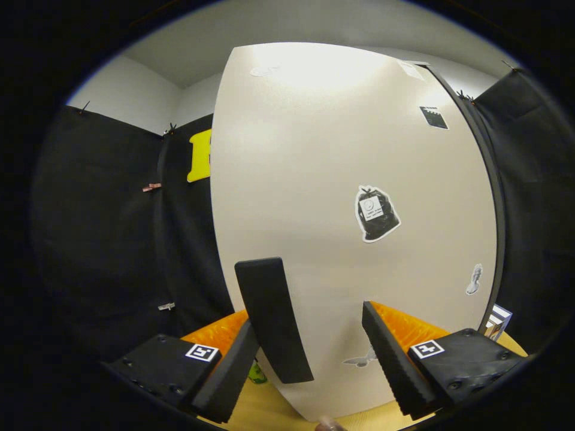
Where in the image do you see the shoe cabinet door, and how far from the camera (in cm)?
[347,197], 14.7 cm

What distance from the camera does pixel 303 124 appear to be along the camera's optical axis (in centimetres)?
15.6

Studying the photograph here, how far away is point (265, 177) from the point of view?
155mm

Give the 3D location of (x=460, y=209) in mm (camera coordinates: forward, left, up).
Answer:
(135, -164, 9)

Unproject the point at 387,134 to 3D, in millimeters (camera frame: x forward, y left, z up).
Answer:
(148, -88, 86)

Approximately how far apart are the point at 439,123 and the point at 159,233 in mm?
1062

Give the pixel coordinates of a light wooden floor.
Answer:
[263, 413]

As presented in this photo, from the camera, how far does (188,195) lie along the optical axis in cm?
84.3

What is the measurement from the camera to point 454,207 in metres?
0.136

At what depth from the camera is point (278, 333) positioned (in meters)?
0.113

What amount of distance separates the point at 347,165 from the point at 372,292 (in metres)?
0.122

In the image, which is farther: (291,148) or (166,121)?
(166,121)

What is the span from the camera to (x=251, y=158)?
15.8cm

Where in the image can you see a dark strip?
[499,201]

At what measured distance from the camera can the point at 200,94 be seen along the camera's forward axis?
113.5 centimetres

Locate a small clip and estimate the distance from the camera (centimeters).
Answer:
[152,187], 84.1 centimeters

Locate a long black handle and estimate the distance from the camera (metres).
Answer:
[274, 320], 0.113 metres

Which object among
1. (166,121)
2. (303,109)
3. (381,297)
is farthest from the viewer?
(166,121)

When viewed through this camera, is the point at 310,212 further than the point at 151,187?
No

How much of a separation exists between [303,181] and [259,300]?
105 millimetres

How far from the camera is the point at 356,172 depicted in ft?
0.484

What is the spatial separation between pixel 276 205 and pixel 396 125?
14.2cm
